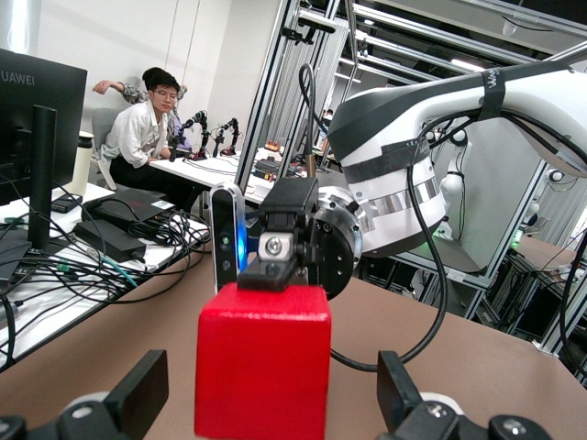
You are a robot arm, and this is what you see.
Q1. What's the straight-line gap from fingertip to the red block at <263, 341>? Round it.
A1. roughly 1 centimetre

